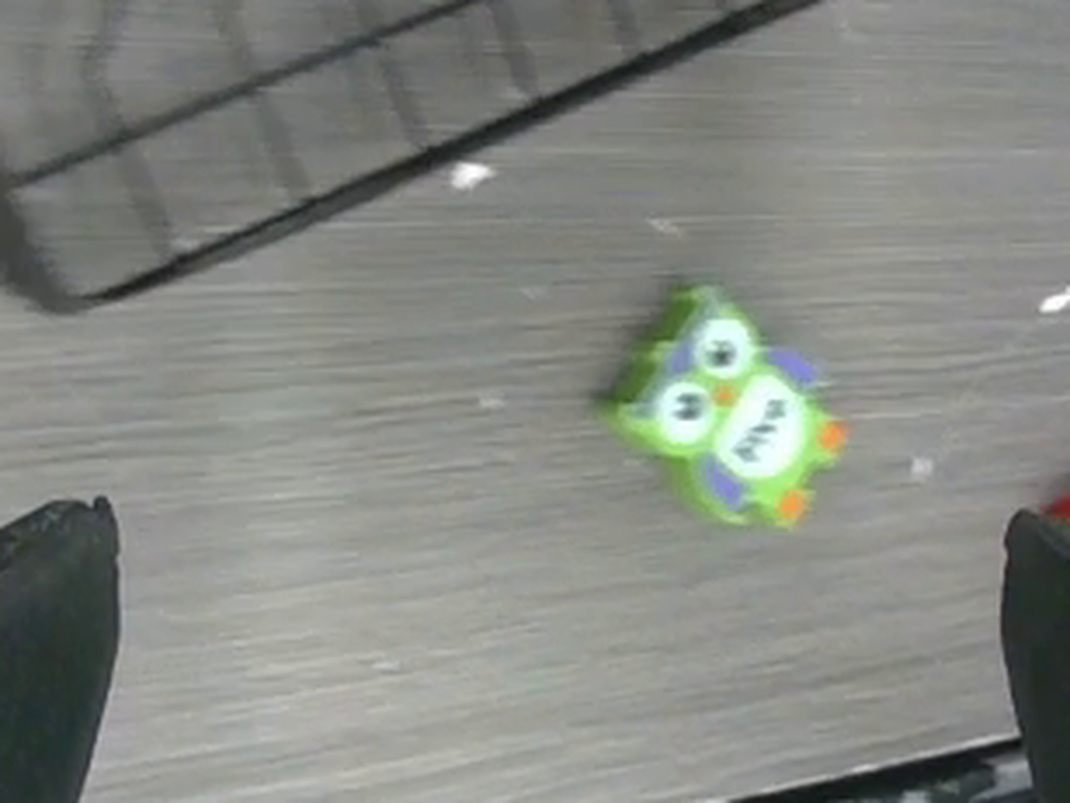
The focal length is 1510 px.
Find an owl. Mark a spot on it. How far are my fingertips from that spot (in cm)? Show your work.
Where the fingertips would meet: pixel (554, 555), depth ≈ 14.9 cm
Owl: pixel (717, 408), depth ≈ 43.8 cm
Ahead = object depth - fingertip depth = 43.8 - 14.9 = 28.9 cm
Right of the fingertips ≈ 4.3 cm
Down from the fingertips ≈ -0.8 cm
Total distance = √(ahead² + right² + down²) = √(28.9² + 4.3² + (-0.8)²) = 29.2 cm
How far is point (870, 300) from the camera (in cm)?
48.8
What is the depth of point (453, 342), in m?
0.418
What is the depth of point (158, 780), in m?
0.380
